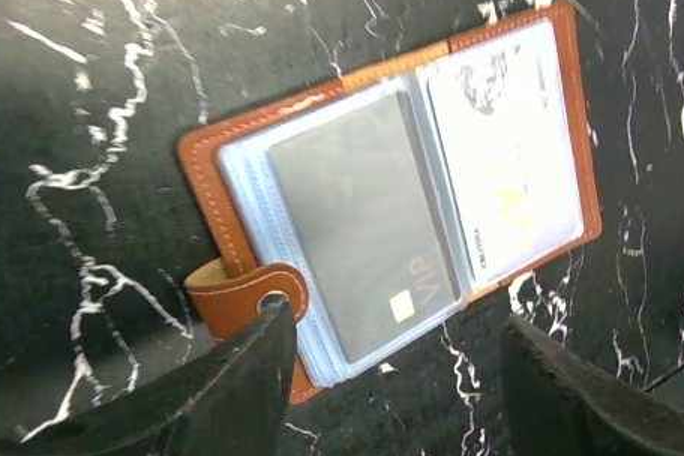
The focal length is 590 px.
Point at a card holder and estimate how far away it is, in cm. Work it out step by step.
Pixel: (384, 195)
Endpoints: (352, 74), (442, 319)
Span in the image = √((442 − 352)² + (319 − 74)²) = 261 px
Physical span ≈ 9.8 cm
Distance from the camera = focal length × physical span / span in the image = 590 × 9.8 / 261 = 22.2 cm
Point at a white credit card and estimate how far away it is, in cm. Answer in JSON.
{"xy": [494, 90], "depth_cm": 21.7}
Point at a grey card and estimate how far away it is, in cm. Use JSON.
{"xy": [347, 173], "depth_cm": 19.4}
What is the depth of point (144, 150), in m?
0.172
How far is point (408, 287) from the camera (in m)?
0.219
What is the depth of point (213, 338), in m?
0.197
